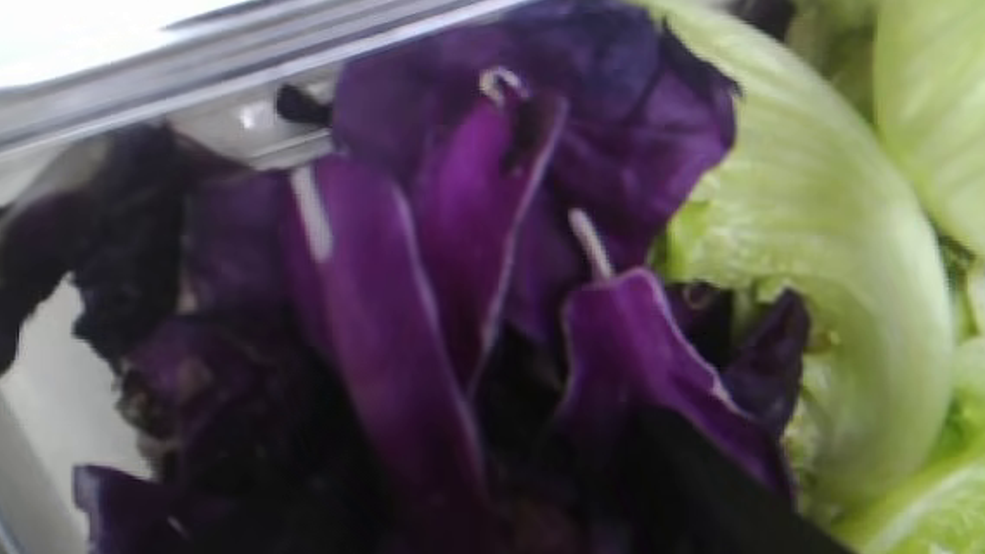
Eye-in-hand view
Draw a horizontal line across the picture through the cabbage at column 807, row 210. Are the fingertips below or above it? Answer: Below.
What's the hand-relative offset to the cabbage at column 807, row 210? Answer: Right by 41mm, up by 37mm, forward by 8mm.
